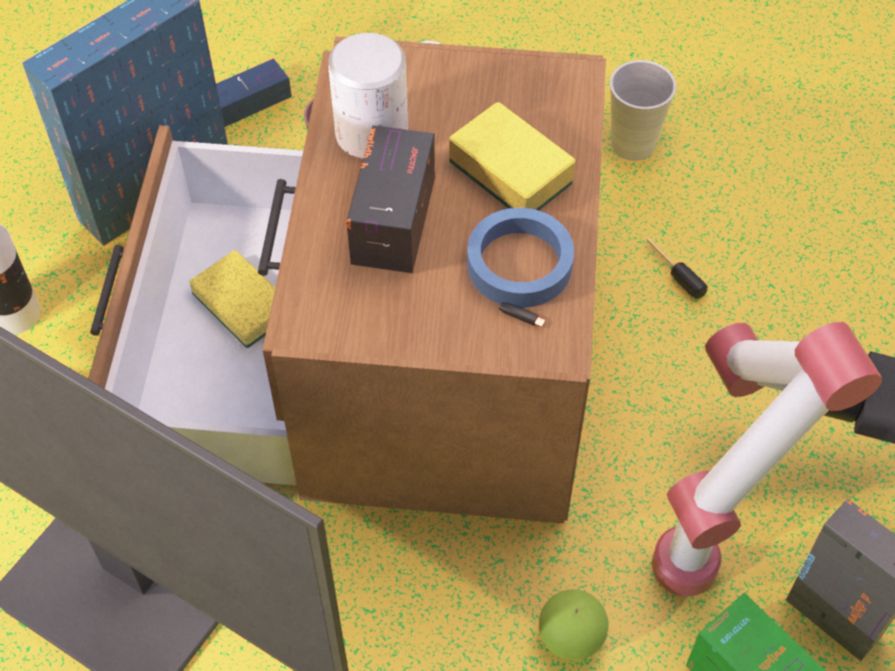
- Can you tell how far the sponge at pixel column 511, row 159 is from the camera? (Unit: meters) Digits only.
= 1.37
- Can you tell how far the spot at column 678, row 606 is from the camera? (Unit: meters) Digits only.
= 1.46
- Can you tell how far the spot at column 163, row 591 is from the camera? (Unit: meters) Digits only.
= 1.46
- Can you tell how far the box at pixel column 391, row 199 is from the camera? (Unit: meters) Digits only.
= 1.30
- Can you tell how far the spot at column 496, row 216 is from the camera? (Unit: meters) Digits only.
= 1.35
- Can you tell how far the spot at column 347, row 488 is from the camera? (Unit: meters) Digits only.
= 1.50
